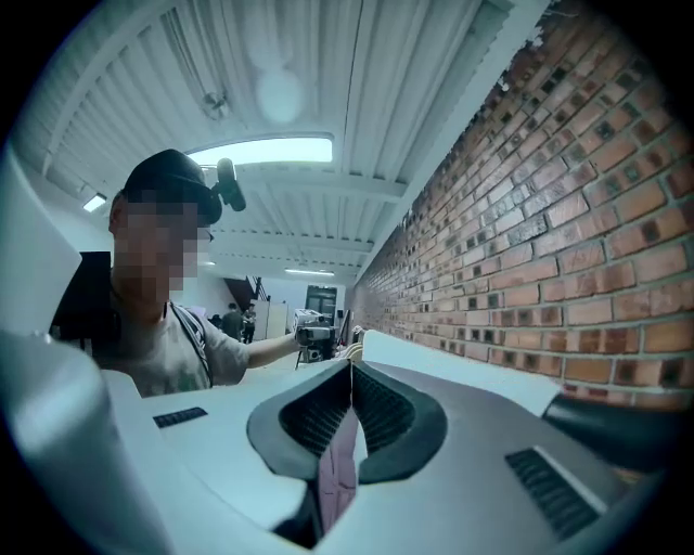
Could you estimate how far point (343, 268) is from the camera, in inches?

167.9

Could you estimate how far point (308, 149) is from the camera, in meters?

0.798

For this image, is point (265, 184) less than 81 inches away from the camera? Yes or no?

yes

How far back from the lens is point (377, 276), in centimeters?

209.2

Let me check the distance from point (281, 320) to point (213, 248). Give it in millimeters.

3700

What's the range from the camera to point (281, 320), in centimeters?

622.0

